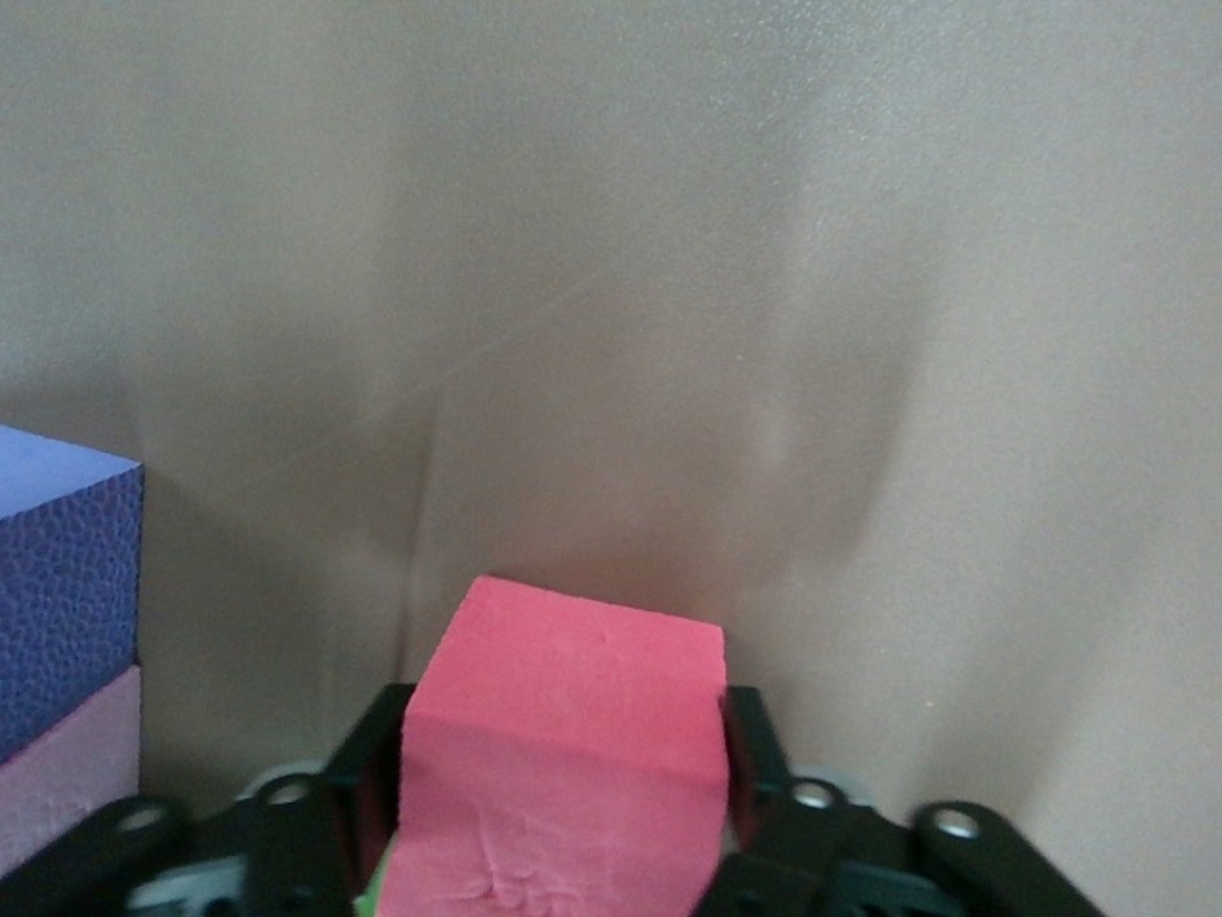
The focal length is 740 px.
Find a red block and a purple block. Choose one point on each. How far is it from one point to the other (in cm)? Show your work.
Red block: at (566, 774), depth ≈ 12.8 cm
Purple block: at (73, 768), depth ≈ 18.3 cm
Difference in the image plane ≈ 12.8 cm
Depth difference = 18.3 - 12.8 = 5.5 cm
Total distance = √(difference in the image plane² + depth difference²) = √(12.8² + 5.5²) = 13.9 cm
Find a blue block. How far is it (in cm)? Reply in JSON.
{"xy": [69, 497], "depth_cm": 16.2}
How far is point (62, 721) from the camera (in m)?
0.177
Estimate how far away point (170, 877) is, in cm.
10.1
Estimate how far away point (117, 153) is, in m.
0.161
